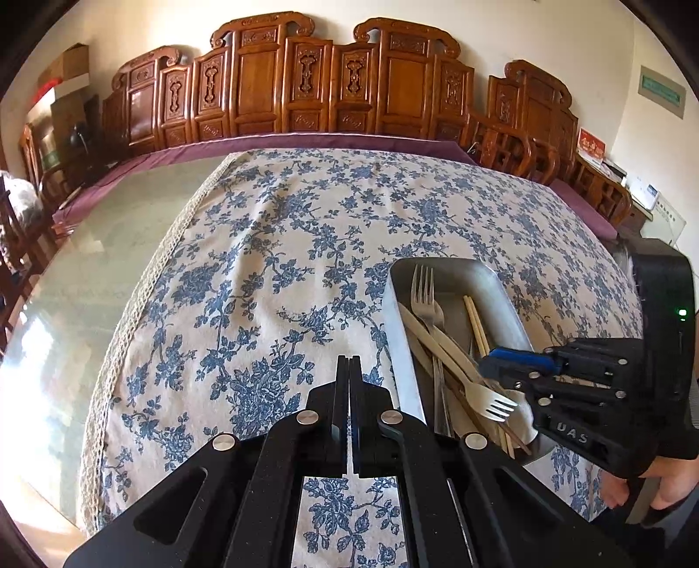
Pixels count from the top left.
**Question:** I want to know how far point 361,489 is from point 377,184. (Unit: cm) Round it.
**Answer:** 48 cm.

**Question:** Work out which of point 262,77 and point 310,479 is closer to the camera.
**Answer:** Point 310,479.

**Question:** Between point 164,370 and point 310,479, what's the distance? (Unit: cm) Round it.
**Answer:** 17 cm.

**Question:** Point 361,489 or point 377,184: which one is nearer the camera?
**Answer:** Point 361,489.

